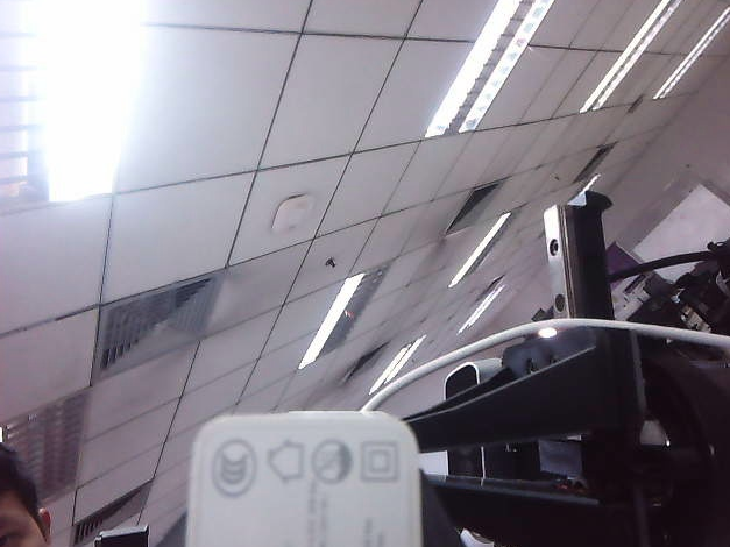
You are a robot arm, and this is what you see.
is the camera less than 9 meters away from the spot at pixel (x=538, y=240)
Yes.

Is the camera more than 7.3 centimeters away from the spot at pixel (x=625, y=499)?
Yes.

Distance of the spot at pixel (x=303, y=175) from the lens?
Around 2.435 meters.

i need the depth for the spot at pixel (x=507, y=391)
Around 0.145 meters.

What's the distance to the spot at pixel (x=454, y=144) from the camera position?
Around 3.258 meters.

